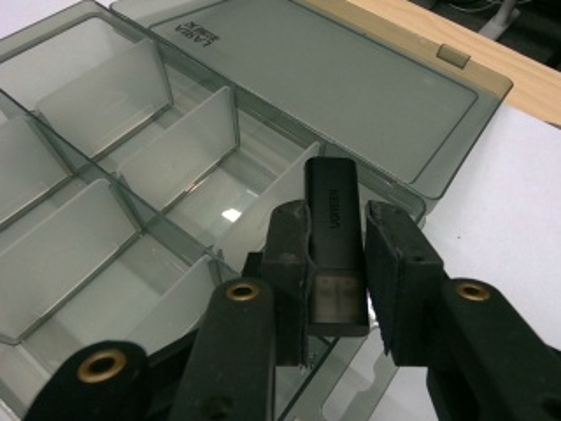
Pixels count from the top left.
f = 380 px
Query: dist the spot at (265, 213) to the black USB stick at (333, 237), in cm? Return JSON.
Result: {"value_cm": 5.2}
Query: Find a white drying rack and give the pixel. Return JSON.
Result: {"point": null}
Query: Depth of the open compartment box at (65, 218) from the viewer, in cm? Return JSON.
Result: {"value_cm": 13.3}
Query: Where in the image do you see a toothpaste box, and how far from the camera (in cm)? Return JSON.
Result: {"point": null, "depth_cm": null}
